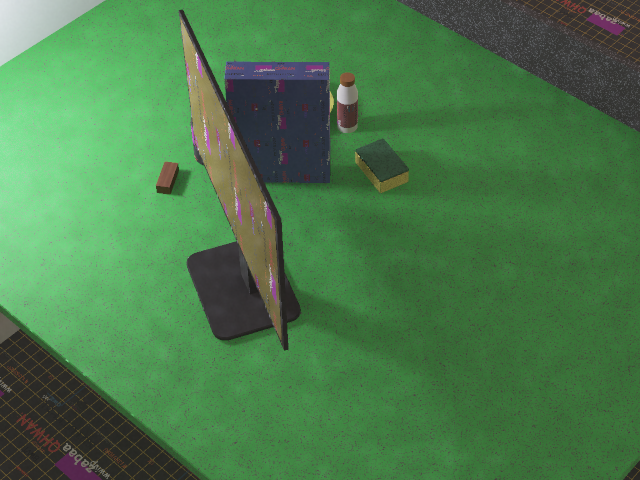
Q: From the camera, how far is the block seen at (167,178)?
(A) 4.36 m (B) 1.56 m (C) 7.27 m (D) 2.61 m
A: D
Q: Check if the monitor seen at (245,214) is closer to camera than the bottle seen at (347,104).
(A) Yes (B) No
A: A
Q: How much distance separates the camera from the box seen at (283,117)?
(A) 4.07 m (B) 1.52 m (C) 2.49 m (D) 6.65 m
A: C
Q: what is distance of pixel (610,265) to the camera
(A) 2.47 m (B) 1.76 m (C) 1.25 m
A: A
